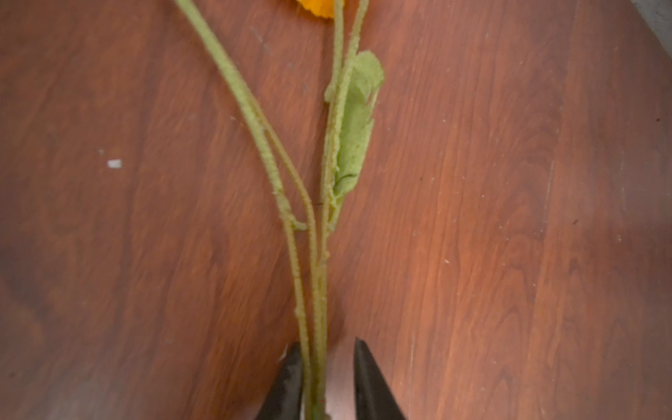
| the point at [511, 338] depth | 5.9in. |
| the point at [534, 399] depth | 6.1in. |
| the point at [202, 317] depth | 3.3in. |
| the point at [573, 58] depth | 7.7in. |
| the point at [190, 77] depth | 3.4in. |
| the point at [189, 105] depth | 3.4in. |
